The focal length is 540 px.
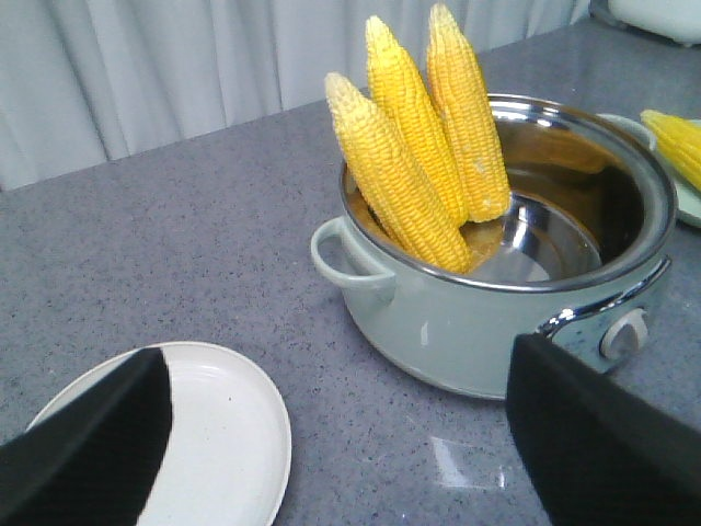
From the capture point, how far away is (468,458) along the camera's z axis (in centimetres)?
38.7

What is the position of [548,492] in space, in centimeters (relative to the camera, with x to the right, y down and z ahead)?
(3.9, 4.8, 10.4)

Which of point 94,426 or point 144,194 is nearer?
point 94,426

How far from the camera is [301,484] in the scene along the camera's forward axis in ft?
1.242

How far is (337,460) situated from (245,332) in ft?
0.471

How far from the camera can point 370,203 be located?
0.404m

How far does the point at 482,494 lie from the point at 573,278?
6.31 inches

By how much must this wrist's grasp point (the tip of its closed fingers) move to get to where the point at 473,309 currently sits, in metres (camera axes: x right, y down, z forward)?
(0.082, 0.014, 0.218)

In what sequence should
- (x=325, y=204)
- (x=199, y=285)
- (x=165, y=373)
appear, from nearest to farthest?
(x=165, y=373) → (x=199, y=285) → (x=325, y=204)

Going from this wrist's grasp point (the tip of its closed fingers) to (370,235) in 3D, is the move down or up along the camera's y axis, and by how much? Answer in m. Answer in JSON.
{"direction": "up", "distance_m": 0.032}

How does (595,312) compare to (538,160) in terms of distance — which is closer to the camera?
(595,312)

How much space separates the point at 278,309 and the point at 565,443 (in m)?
0.416

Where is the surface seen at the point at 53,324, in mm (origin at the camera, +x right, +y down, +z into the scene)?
(-265, 80, 501)

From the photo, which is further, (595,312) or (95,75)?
(95,75)

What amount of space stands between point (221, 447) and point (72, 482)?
339 mm

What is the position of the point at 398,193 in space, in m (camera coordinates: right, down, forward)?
(0.041, -0.032, 0.390)

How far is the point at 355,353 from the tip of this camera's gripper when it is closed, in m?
0.344

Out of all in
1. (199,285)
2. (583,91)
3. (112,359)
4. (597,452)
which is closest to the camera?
(597,452)

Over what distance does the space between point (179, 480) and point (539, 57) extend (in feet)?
2.569

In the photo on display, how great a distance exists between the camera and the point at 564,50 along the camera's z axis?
34.25 inches

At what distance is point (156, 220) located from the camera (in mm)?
607

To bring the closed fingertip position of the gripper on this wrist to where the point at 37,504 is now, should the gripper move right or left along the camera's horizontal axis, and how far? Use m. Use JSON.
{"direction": "left", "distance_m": 0.039}

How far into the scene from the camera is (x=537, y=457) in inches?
4.24

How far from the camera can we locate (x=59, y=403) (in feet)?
1.341

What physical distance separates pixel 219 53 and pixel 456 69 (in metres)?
0.361

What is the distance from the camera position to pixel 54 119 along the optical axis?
0.645 meters

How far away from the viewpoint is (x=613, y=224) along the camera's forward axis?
42.7 centimetres
